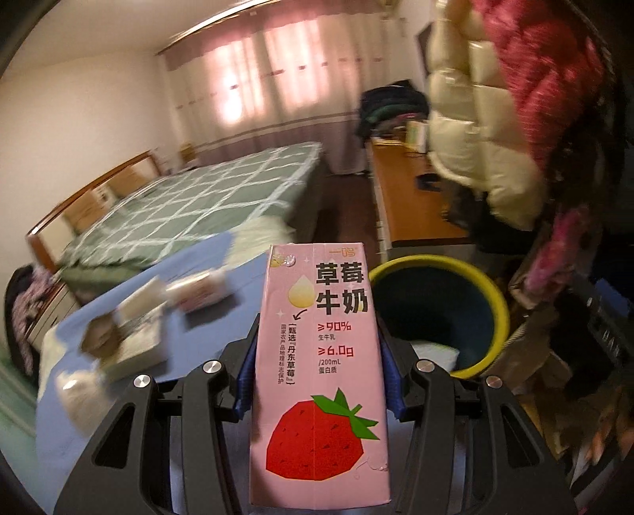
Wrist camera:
Input: Estimate the true distance between the boxes @ (134, 329) and the surface at (126, 179). [metres] No need to be exact. Just the number.
Output: 2.6
Input: Which one is less deep in the scene, the blue cloth @ (222, 269) or the surface at (247, 103)?
Output: blue cloth @ (222, 269)
Input: need distance the surface at (365, 234) to the blue cloth @ (222, 269)
[metres] No need to be exact. Just the number.
Output: 1.7
Input: What's the distance from my viewpoint to the surface at (346, 260)? [metres] No need to be exact. Just the number.
Output: 0.1
Input: Let me know how far beyond the boxes @ (134, 329) the surface at (365, 234) sits along the viewing direction. [metres] No need to be exact. Just the number.
Output: 1.6
Input: Report the point-to-point distance between the surface at (346, 260) and the surface at (420, 284). [metres] No need to be exact. Just the number.
Output: 0.3
Input: How far are the surface at (338, 88) and the surface at (247, 103) from each other? [metres] No need to be exact. Just the number.
Output: 1.1
Input: Tell me how far into the scene the surface at (421, 118) sits, measured from the camera. [metres] No need to be exact. Just the number.
Output: 1.7
